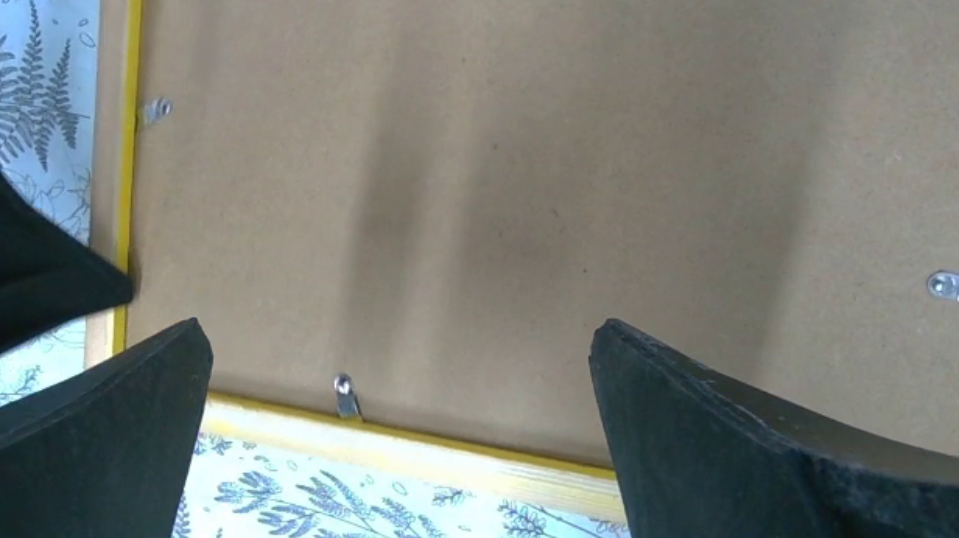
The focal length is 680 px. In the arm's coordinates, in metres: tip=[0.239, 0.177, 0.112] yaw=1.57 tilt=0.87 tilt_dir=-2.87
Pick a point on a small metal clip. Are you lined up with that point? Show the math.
Small metal clip: pixel (951, 285)
Where the gripper would land if it went straight down: (491, 289)
Offset right in the picture ≈ 0.145 m
Offset up in the picture ≈ 0.004 m
Picture right, in the arm's axes = (cos(yaw), sin(yaw)) = (cos(1.57), sin(1.57)) = (0.001, 1.000)
Picture up, in the arm's axes = (-sin(yaw), cos(yaw)) = (-1.000, 0.001)
Move = offset right × picture right + offset up × picture up = 0.145 × (0.001, 1.000) + 0.004 × (-1.000, 0.001) = (-0.004, 0.145) m
Goal = tip + move = (0.239, 0.177) + (-0.004, 0.145) = (0.235, 0.322) m
Length of the move = √((-0.004)² + 0.145²) = 0.145 m
Lined up (within 0.02 m)? 0.145 ≥ 0.02, so no
